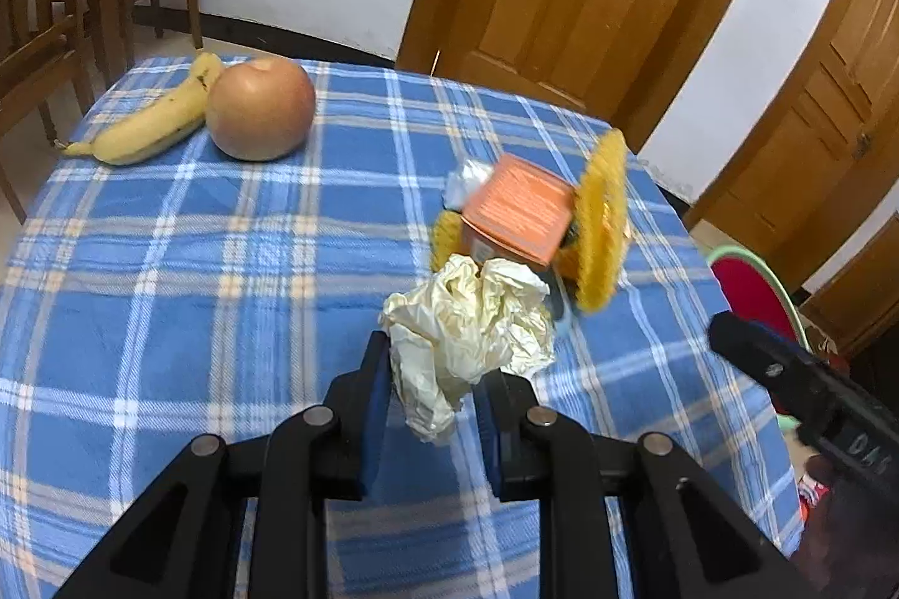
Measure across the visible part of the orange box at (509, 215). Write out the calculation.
Real span ≈ 4.6 cm
Edges: (471, 197), (561, 239)
Span in the image = √((561 − 471)² + (239 − 197)²) = 99 px
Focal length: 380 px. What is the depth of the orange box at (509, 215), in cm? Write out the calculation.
Distance = focal length × real span ÷ span in the image = 380 × 4.6 ÷ 99 = 17.7 cm
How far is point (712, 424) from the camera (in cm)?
19.4
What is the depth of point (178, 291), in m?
0.16
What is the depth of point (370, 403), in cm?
8.0
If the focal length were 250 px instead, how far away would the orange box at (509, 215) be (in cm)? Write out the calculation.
Distance = focal length × real span ÷ span in the image = 250 × 4.6 ÷ 99 = 11.6 cm
